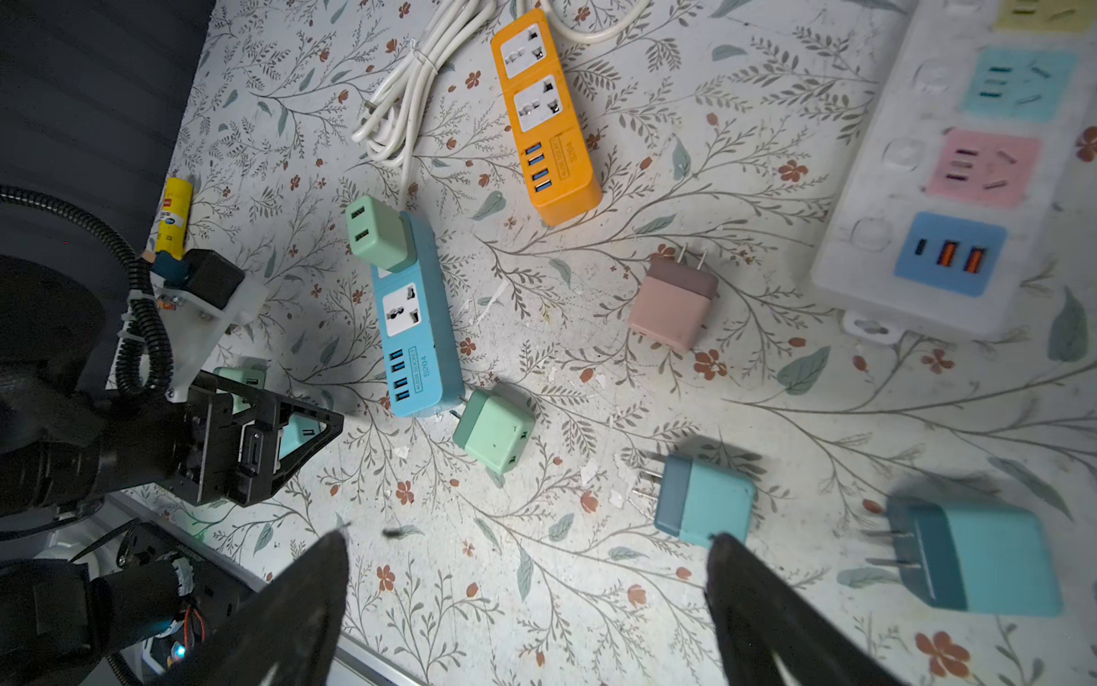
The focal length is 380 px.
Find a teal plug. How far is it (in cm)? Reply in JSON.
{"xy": [497, 425], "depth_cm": 26.5}
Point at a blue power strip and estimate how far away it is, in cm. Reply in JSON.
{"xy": [420, 349], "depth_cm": 29.7}
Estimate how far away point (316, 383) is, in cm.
37.4
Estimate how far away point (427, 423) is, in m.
0.32
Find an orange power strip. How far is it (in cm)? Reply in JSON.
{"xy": [557, 172], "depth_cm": 27.6}
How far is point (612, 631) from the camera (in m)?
0.24
